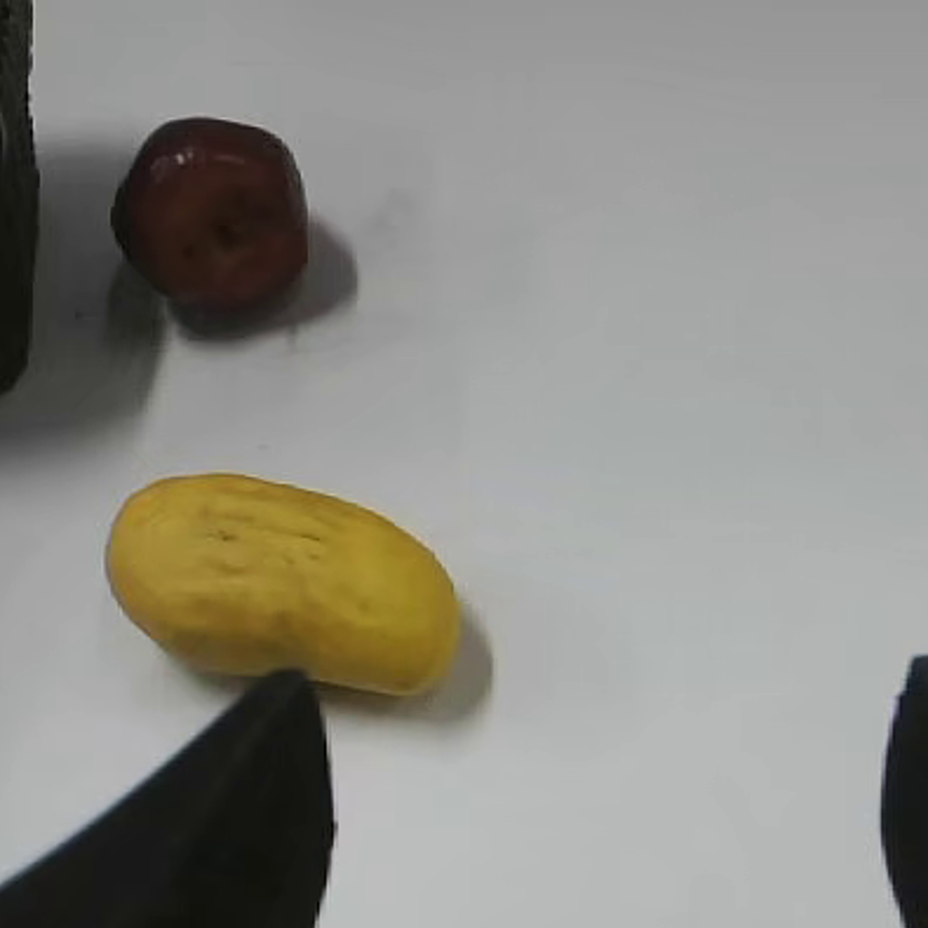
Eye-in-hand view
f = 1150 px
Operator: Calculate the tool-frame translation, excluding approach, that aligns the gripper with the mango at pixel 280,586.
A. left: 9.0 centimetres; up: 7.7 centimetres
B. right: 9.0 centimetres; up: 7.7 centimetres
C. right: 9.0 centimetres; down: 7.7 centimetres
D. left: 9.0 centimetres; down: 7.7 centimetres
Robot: D
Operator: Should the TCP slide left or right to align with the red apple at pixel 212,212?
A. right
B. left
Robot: B
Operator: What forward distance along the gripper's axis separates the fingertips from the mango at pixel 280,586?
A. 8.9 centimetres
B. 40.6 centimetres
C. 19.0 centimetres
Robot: C
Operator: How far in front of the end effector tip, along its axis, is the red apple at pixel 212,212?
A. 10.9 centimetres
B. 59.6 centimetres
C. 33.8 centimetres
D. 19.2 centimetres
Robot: C
